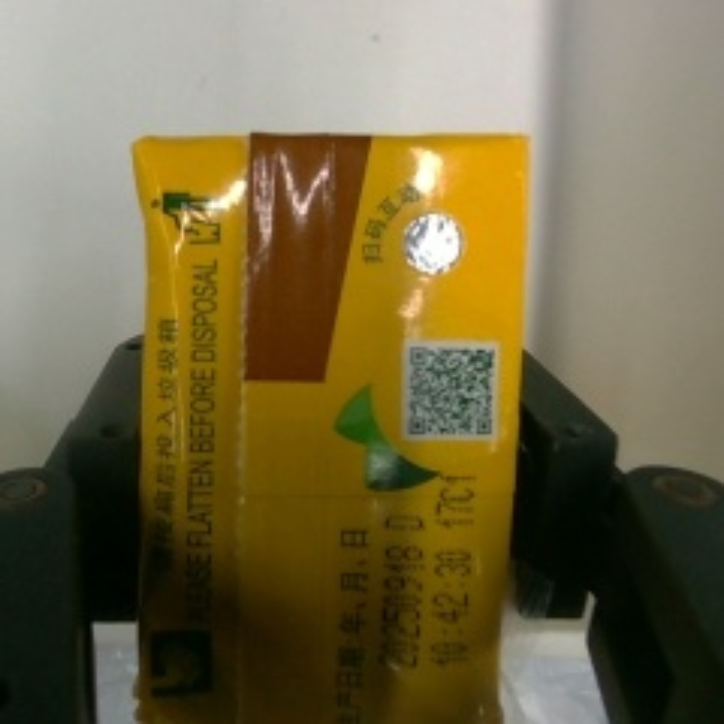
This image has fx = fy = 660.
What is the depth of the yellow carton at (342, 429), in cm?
7.3
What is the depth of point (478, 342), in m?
0.072
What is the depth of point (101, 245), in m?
0.186
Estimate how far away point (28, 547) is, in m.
0.061
